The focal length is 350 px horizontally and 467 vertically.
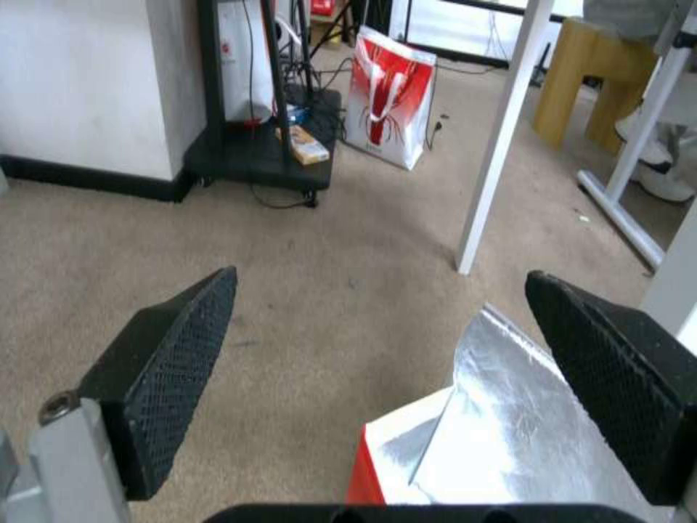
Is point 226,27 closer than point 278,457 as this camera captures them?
No

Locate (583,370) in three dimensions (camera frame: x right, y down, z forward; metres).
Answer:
(0.064, 0.022, 0.096)

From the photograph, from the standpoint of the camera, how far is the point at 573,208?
129.0cm

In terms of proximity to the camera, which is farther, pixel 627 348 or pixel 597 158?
pixel 597 158

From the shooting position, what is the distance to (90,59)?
2.671 ft

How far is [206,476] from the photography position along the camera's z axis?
522 mm

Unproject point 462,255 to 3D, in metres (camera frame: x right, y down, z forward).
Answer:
(0.296, -0.019, 0.917)

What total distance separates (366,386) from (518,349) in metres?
0.359

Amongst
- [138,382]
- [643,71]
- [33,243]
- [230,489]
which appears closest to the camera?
[138,382]

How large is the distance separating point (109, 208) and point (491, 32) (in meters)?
2.683

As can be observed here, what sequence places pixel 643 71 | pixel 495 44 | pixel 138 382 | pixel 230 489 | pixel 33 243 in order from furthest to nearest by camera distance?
1. pixel 495 44
2. pixel 643 71
3. pixel 33 243
4. pixel 230 489
5. pixel 138 382

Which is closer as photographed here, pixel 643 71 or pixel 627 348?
pixel 627 348

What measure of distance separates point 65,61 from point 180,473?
2.558 ft

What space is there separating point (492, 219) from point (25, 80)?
1.312 meters

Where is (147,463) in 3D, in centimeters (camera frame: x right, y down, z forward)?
(-4.1, 3.0, 7.1)

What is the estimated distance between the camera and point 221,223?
3.104ft

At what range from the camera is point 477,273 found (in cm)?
95.0

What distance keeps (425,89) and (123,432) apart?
125.6 cm

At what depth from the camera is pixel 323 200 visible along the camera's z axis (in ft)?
3.590

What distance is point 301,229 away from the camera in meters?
0.976

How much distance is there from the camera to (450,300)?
2.828 ft

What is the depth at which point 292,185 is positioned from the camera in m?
1.018

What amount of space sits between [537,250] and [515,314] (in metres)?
0.300
